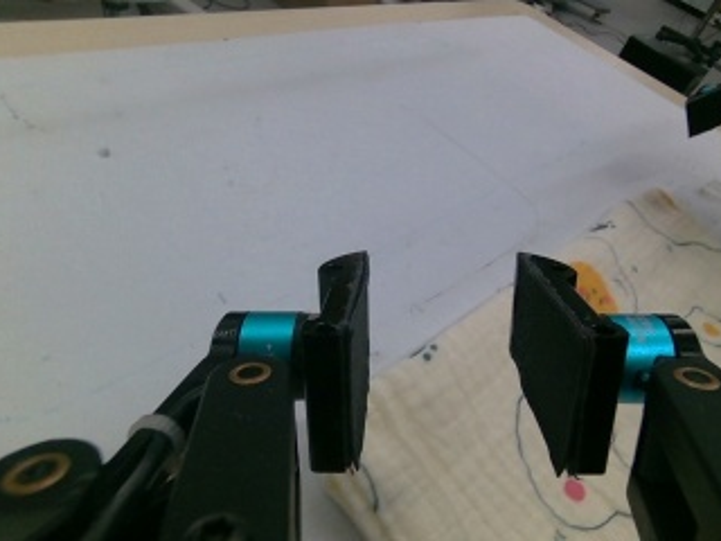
From the viewpoint of this photo, the cloth at [695, 280] is 28 centimetres away.
In camera coordinates, point [289, 325] has a depth of 8 centimetres.
From the lens, point [262, 145] is about 27 centimetres away.
